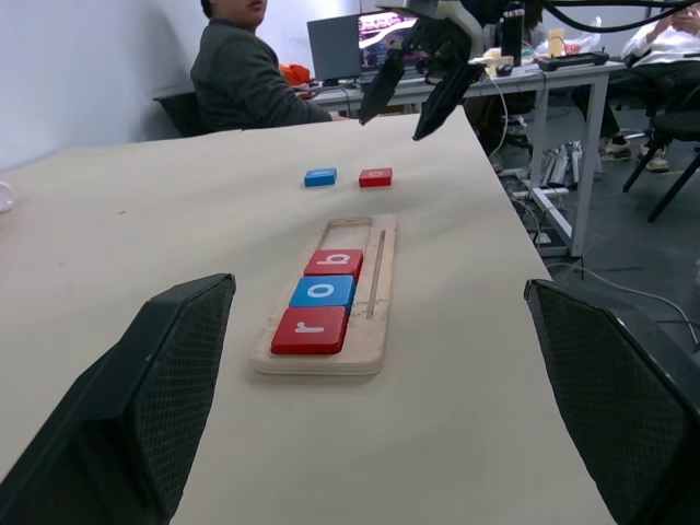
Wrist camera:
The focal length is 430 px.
Q1. Point to a seated person.
A1. column 246, row 77

Q2. Tell me which of the spot at column 383, row 359 and the spot at column 161, row 322 sits nearer to the lens.
A2. the spot at column 161, row 322

